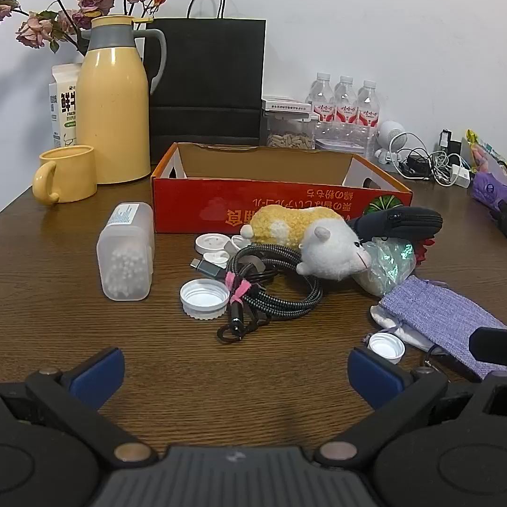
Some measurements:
Suppose one were moved onto the camera's line of sight to the other, both keeping their distances. Which of the purple cloth pouch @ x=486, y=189 or the small white plastic bottle cap @ x=204, y=296 would be blocked?
[A] the purple cloth pouch
[B] the small white plastic bottle cap
-> A
Turn the image upside down: which of the small white plastic bottle cap @ x=204, y=296 or the yellow jug would now appear lower?
[A] the yellow jug
[B] the small white plastic bottle cap
-> A
Panning which way, left or right, would be a mistake if you want the yellow jug centred in the shot?
[A] left
[B] right
-> B
After turning the image 90 degrees clockwise, is the yellow jug above or below the small white plastic bottle cap @ x=204, y=296?
[A] above
[B] below
-> A
Suppose a robot must pull the purple cloth pouch, not push it, so it lines up with the image centre. Which side of the purple cloth pouch should the gripper hold, right or left?
[A] right
[B] left
-> B
If the plush hamster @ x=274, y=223 were pushed straight away from the purple cloth pouch, which way would it move from the camera's view, left or right?
[A] left
[B] right
-> A
